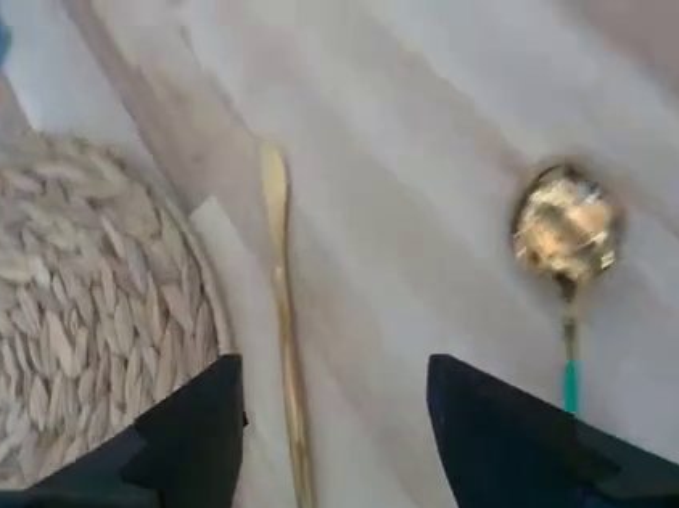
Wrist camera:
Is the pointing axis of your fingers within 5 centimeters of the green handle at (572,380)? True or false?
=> false
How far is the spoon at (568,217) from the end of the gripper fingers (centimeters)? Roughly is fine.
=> around 16 centimeters
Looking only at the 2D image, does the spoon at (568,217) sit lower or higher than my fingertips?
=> higher
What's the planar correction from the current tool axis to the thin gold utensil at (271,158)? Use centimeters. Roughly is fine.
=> 2 centimeters to the left, 2 centimeters up
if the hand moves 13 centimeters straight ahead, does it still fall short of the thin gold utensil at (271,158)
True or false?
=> true
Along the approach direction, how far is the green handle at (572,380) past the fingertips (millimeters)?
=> around 86 millimeters
